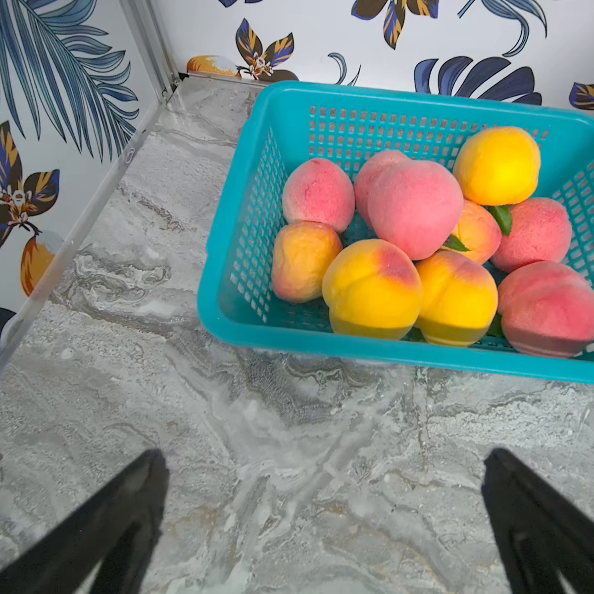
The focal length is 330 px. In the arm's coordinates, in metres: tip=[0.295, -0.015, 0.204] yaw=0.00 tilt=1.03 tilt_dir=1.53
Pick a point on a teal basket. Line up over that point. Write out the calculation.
Teal basket: at (476, 367)
Going straight down, the gripper lands at: (310, 489)
Offset right in the picture: about 0.101 m
Offset up in the picture: about 0.060 m
Picture right, in the arm's axes = (cos(yaw), sin(yaw)) = (cos(0.00), sin(0.00)) = (1.000, 0.000)
Picture up, in the arm's axes = (-sin(yaw), cos(yaw)) = (0.000, 1.000)
Move = offset right * picture right + offset up * picture up = 0.101 * (1.000, 0.000) + 0.060 * (0.000, 1.000) = (0.101, 0.060) m
Goal = tip + move = (0.295, -0.015) + (0.101, 0.060) = (0.396, 0.045) m
Length of the move = sqrt(0.101^2 + 0.060^2) = 0.117 m
Lined up to begin with (within 0.02 m)? 0.117 >= 0.02, so no
